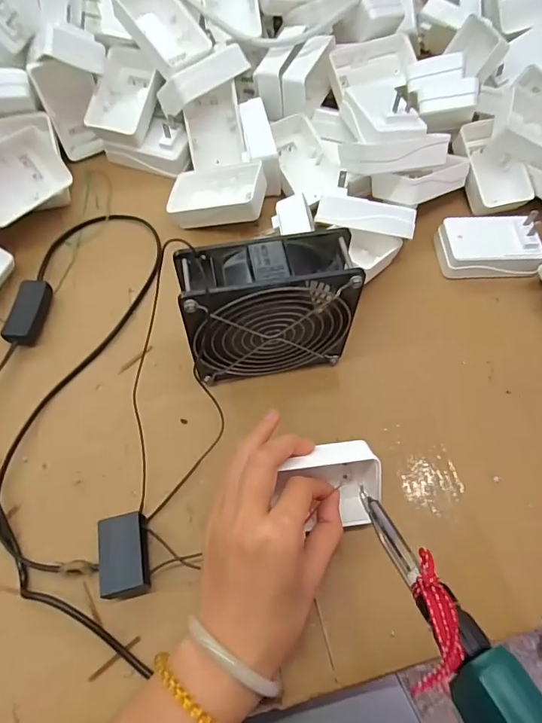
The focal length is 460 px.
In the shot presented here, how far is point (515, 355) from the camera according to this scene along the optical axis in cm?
40.0

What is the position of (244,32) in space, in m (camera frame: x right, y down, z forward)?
(-0.027, -0.327, 0.456)

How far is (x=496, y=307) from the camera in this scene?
1.374 ft

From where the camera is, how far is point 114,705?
27.8 cm

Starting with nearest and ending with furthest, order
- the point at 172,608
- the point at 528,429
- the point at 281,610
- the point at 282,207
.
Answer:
the point at 281,610 → the point at 172,608 → the point at 528,429 → the point at 282,207

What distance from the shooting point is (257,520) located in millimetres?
261

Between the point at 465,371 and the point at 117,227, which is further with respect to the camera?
the point at 117,227

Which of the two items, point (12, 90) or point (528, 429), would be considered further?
point (12, 90)

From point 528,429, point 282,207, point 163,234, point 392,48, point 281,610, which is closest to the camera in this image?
point 281,610

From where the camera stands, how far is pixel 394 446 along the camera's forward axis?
358 millimetres

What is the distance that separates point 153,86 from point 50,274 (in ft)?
0.713

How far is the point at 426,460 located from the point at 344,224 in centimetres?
21.8

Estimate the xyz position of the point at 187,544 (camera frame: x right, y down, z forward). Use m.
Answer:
(-0.058, 0.129, 0.323)

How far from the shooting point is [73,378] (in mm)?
380

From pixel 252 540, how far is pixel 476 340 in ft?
0.898

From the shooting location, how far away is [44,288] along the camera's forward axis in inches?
15.84

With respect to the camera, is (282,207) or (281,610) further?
(282,207)

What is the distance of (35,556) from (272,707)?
184mm

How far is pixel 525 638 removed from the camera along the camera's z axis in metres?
0.939

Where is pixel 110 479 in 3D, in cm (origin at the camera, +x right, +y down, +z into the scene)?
(-12.0, 8.8, 34.2)

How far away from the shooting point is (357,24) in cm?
50.0

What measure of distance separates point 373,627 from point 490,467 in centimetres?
14.8

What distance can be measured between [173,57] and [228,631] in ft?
1.671
